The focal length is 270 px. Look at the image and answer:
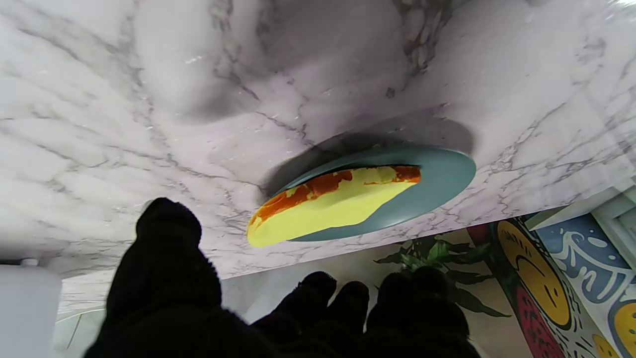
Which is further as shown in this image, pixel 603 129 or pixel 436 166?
pixel 603 129

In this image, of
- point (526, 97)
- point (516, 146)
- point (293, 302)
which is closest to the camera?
point (293, 302)

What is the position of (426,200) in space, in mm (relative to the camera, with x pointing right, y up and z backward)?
(108, -10, -258)

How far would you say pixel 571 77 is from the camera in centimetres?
15.8

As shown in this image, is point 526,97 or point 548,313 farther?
point 548,313

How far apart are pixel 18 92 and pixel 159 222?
84mm

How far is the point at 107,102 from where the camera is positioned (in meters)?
0.114

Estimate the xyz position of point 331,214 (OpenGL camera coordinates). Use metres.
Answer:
(0.015, -0.019, -0.215)

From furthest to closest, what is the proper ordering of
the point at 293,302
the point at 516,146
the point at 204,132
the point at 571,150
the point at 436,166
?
the point at 571,150 → the point at 516,146 → the point at 436,166 → the point at 204,132 → the point at 293,302

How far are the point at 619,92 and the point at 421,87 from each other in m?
0.160

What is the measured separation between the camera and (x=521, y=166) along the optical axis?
0.277m

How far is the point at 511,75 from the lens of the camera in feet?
0.479

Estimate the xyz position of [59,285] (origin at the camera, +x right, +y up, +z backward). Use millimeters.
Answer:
(-244, -92, -258)

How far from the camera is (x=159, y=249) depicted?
0.072 metres

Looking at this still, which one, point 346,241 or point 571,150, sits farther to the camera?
point 346,241

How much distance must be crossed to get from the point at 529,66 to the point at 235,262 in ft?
1.302

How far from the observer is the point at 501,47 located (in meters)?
0.127

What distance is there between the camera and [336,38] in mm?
108

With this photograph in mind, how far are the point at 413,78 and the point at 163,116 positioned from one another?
4.82 inches

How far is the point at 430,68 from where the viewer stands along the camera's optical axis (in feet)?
0.431

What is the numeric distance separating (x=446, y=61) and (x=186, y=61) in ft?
0.381

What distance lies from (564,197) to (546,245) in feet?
1.274

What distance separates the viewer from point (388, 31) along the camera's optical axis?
109 millimetres
